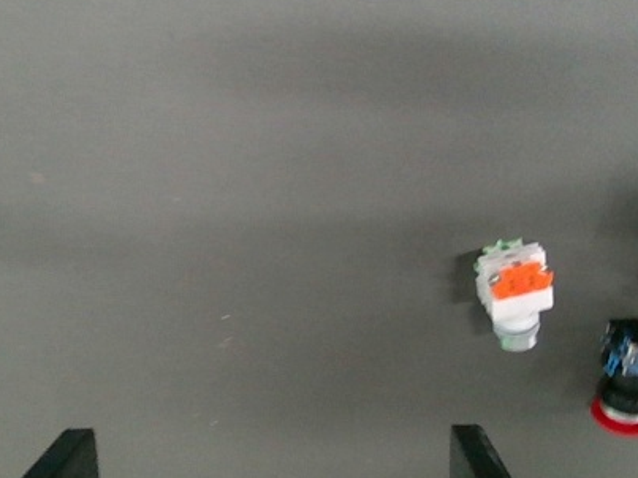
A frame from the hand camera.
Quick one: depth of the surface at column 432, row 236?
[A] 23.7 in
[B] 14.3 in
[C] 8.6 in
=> B
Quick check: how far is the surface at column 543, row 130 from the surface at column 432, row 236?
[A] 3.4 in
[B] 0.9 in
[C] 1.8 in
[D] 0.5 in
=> A
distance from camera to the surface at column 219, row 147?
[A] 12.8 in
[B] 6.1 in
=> A
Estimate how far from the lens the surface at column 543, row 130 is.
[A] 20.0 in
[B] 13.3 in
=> B
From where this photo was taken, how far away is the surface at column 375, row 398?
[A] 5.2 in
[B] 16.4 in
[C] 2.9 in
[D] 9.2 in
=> B
